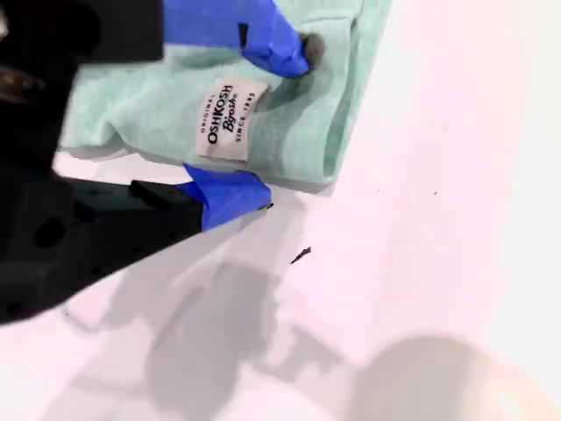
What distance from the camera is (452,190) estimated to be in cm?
9.7

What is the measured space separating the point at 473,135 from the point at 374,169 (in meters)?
0.026

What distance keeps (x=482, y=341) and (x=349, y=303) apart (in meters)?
0.032

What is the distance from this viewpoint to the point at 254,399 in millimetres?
104

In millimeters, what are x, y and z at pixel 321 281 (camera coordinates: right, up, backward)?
(6, -24, -105)

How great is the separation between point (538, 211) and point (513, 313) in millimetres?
26

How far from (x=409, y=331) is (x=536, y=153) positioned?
0.056 metres

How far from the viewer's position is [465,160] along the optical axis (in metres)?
0.098

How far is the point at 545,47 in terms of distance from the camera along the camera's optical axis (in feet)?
0.316

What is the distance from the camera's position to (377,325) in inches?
3.80

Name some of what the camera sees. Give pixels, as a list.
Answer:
- white sewn label (230, 118)
- tshirt (141, 105)

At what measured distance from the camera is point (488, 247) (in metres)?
0.091

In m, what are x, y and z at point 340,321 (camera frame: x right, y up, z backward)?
(0.011, -0.035, -0.100)

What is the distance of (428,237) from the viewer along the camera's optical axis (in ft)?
0.318

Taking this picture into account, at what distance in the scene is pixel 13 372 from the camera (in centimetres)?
13.9
